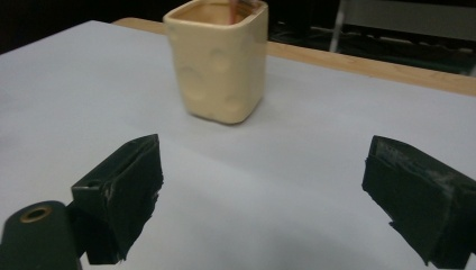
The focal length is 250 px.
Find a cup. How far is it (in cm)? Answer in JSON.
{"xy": [218, 60], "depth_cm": 21.7}
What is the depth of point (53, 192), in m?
0.220
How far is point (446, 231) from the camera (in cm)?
6.2
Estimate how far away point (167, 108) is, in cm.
30.4
